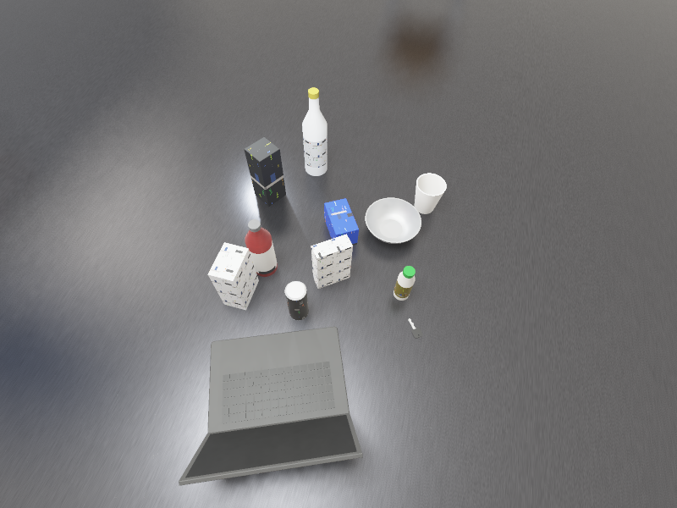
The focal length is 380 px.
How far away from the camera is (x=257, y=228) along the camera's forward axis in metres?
0.94

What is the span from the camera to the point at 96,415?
89.9cm

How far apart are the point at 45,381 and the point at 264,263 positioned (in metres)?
0.60

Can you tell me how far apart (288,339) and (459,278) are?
1.691 feet

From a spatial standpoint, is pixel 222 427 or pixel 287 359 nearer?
pixel 222 427

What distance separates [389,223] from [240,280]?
506 mm

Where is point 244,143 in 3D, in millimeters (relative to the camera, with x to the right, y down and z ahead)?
(-341, -399, 1388)

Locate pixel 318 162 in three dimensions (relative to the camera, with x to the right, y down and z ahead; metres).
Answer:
(-0.065, -0.301, 1.258)

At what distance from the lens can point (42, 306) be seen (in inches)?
40.91

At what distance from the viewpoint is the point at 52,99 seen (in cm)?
149.1

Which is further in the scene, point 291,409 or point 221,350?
point 221,350

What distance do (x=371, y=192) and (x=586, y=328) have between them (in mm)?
732

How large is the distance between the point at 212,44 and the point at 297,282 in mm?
1347

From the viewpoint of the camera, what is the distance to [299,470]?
849mm

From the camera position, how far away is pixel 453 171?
1.34 meters

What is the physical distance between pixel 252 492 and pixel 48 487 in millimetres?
436

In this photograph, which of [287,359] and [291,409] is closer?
[291,409]

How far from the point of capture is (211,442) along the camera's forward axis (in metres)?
0.82

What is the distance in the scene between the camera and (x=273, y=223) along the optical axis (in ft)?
3.95

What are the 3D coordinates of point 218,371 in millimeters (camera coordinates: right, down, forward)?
(-295, 289, 947)

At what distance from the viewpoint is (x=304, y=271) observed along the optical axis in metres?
1.11
